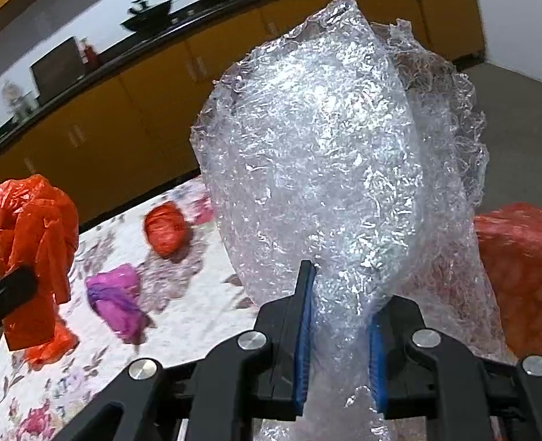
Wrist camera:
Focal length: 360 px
From the camera's point of view, how much farther is the surface at (x=89, y=6) than the surface at (x=231, y=111)? No need to be exact. -> 64 in
How far is the surface at (x=335, y=217) from me, looking through this camera? No need to be exact. -> 4 in
Quick one: how much further out is the surface at (x=53, y=47) than the surface at (x=388, y=131)? No need to be exact. -> 71 in
Depth check: is the surface at (x=198, y=272) in front of the surface at (x=281, y=407) from the camera's point of view? Answer yes or no. -> no
The surface at (x=231, y=111) from the surface at (x=89, y=6), distance? No need to be exact. -> 94 in
